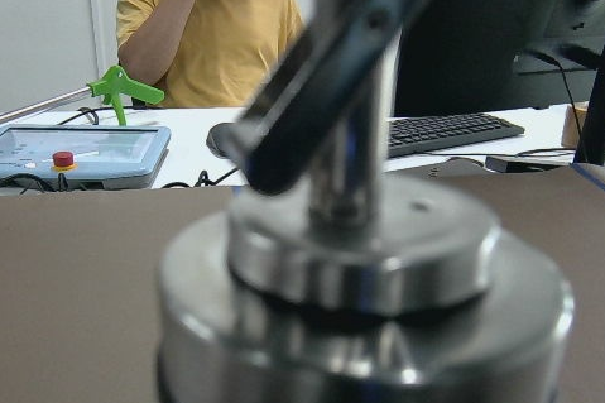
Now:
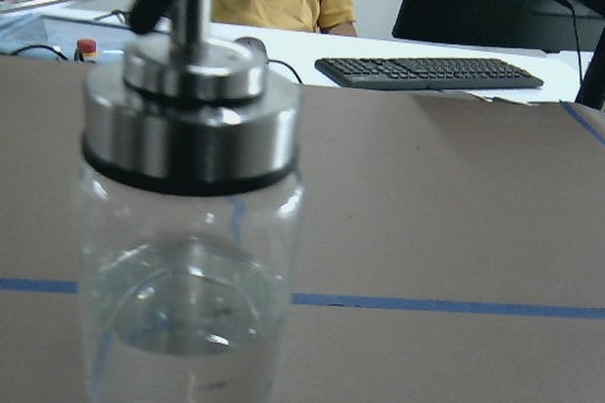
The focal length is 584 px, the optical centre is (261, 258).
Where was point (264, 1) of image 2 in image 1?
[230, 78]
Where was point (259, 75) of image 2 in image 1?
moved
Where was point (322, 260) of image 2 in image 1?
out of view
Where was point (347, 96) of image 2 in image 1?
hidden
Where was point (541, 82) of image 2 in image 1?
[522, 130]
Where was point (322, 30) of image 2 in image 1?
hidden
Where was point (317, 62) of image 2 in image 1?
hidden
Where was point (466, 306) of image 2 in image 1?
out of view
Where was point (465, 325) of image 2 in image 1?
out of view
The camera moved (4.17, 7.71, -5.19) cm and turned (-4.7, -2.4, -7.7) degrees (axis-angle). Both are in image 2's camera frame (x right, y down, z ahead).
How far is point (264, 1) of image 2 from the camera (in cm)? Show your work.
Match in image 1: (230, 78)
Lens distortion: small
Corrected for the turn = (230, 78) rotated by (4.7, 2.4, 7.7) degrees = (282, 23)
Disparity in y = 23 - 1 = 22 px
Pixels from centre = 23 - 258 = -235 px
Depth = (focal length · move down - pixels from centre · move ahead) / disparity = (584 · 7.71 - (-235) · (-5.19)) / 22 = (4502.64 - 1219.65) / 22 = 3282.99 / 22 = 149.2 cm
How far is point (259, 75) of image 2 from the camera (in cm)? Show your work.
Match in image 1: it moved, so can't triangulate
Estimated depth ≈ 12.9 cm
